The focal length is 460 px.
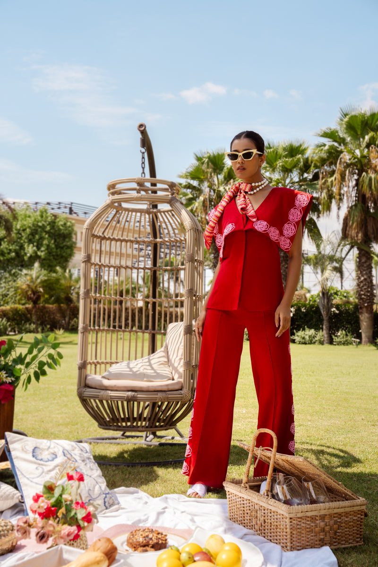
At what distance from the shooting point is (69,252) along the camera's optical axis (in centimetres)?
2534

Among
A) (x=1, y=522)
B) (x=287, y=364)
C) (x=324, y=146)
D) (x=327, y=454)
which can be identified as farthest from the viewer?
(x=324, y=146)

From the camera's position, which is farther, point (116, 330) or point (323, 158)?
point (323, 158)

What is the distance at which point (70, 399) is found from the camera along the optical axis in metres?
6.35

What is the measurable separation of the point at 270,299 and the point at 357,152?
1355cm

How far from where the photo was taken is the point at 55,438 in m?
4.16

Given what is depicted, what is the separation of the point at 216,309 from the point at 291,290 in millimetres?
459

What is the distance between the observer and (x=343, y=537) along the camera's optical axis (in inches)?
78.1

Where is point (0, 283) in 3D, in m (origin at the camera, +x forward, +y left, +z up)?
(23.80, 9.72, -0.01)

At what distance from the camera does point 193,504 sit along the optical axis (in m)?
2.45

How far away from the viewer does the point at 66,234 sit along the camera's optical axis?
25.5 meters

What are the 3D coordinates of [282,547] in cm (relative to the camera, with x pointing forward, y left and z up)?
(196, -40, -112)

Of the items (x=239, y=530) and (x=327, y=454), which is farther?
(x=327, y=454)

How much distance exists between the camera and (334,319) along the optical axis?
16953 millimetres

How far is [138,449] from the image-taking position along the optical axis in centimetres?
382

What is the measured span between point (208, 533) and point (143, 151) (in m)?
3.33

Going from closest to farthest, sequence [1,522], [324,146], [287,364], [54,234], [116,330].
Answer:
[1,522], [287,364], [116,330], [324,146], [54,234]

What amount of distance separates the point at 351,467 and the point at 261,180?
6.75 feet

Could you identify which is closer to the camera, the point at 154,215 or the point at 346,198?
the point at 154,215

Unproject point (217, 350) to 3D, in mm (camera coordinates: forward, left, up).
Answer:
(2760, -171, -399)

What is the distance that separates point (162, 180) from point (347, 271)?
1885 cm

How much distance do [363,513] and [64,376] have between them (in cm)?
744

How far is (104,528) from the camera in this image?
2180mm
